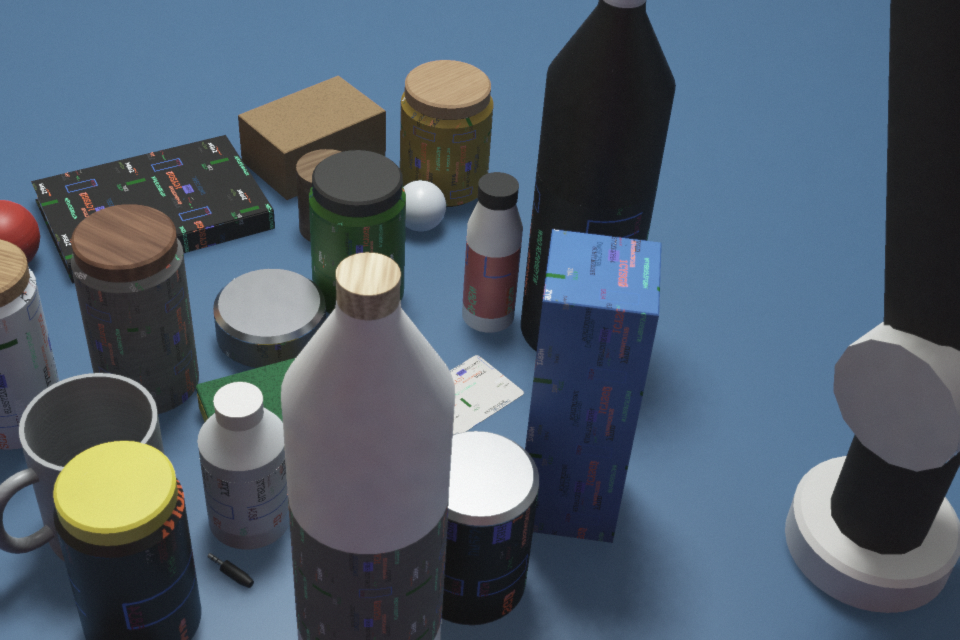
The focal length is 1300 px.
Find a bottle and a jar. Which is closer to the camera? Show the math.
Bottle: at (492, 255), depth ~ 97.8 cm
Jar: at (446, 128), depth ~ 108.3 cm
Depths: 97.8 < 108.3
Closer: bottle
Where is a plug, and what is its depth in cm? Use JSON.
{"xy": [233, 571], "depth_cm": 84.3}
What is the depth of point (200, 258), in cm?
107.8
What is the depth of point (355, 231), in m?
0.964
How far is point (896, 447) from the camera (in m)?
0.768
